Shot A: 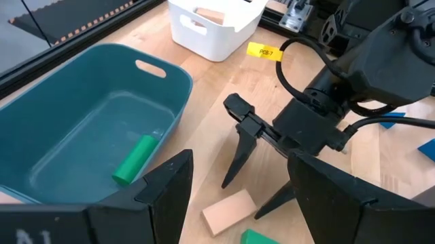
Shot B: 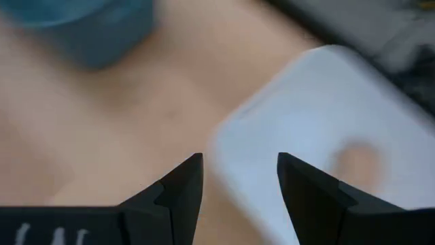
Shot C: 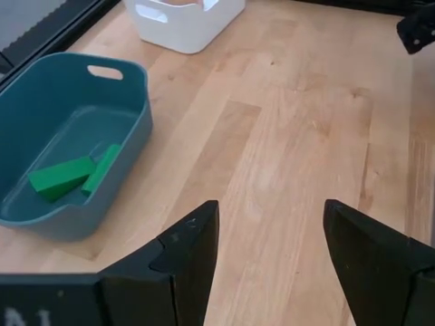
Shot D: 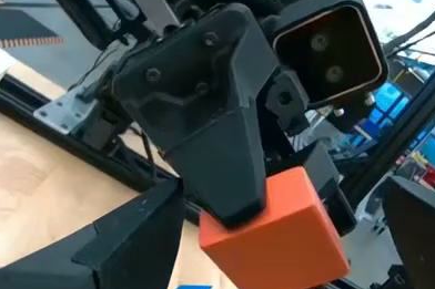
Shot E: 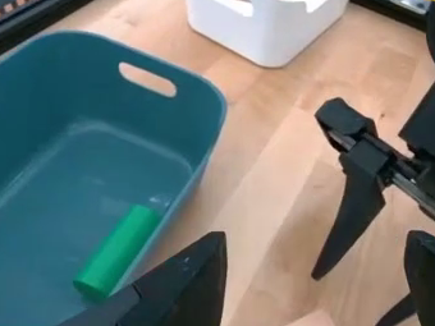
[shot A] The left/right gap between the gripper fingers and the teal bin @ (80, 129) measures 19.3cm to the left.
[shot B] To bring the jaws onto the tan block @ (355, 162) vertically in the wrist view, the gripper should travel 5.1cm down.
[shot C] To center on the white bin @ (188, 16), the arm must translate left.
